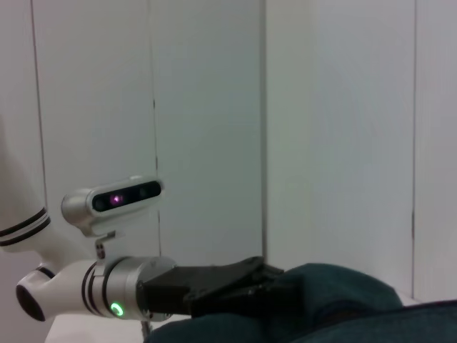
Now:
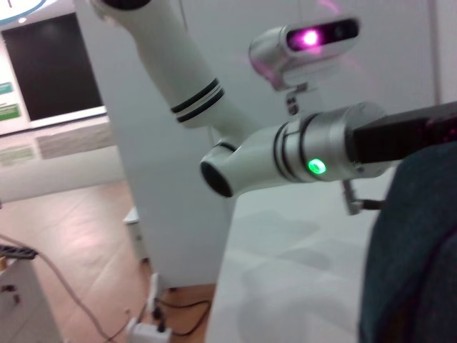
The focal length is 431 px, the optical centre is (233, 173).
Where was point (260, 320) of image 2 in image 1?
out of view
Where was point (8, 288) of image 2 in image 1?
out of view
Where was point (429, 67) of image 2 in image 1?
[257, 199]
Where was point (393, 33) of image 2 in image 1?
[230, 167]
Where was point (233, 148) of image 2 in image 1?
[51, 275]
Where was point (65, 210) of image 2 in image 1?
out of view
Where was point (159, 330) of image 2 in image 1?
out of view
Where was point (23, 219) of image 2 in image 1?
out of view
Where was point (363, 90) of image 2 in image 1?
[202, 211]
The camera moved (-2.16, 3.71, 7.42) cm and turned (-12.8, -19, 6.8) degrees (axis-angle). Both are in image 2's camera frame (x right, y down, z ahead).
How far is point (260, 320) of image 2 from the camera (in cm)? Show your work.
Match in image 1: out of view, so can't triangulate
Estimated depth ≈ 40.8 cm
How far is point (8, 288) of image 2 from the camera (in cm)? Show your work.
Match in image 1: out of view, so can't triangulate
Estimated depth ≈ 111.9 cm
